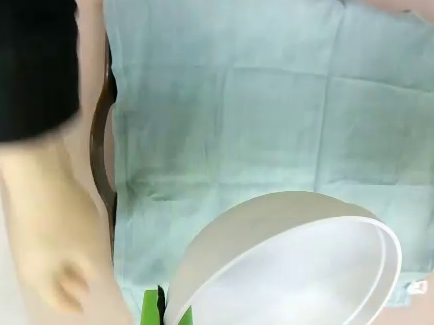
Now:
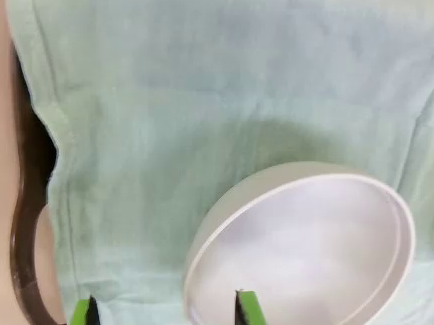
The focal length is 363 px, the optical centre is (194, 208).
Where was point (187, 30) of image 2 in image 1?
[189, 16]
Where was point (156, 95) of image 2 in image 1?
[175, 49]
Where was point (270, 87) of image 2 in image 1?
[234, 45]
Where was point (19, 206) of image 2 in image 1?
[100, 99]
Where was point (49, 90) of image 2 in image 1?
[121, 42]
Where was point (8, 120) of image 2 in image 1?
[95, 62]
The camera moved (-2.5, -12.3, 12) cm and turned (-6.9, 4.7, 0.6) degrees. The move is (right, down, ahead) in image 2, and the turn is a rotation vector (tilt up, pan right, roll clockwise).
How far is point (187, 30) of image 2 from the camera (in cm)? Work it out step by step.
In image 1: (189, 16)
Lens distortion: too large to triangulate
Estimated depth ~ 13.8 cm
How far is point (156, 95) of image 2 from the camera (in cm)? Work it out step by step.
In image 1: (175, 49)
Lens distortion: too large to triangulate
Estimated depth ~ 15.5 cm
